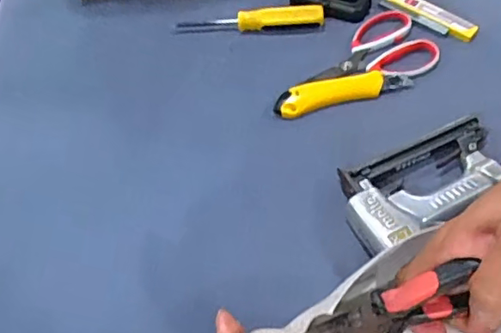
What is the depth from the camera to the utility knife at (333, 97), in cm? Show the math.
Edges: (274, 112), (410, 77)
True span across the line of sight ≈ 17.4 cm
Span in the image = √((410 − 274)² + (112 − 77)²) = 140 px
Focal length ≈ 550 px
Depth = focal length × true span / span in the image = 550 × 17.4 / 140 = 68.4 cm
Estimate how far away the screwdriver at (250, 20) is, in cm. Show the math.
Edges: (176, 27), (325, 15)
True span across the line of sight ≈ 19.9 cm
Span in the image = √((325 − 176)² + (27 − 15)²) = 149 px
Depth = focal length × true span / span in the image = 550 × 19.9 / 149 = 73.5 cm
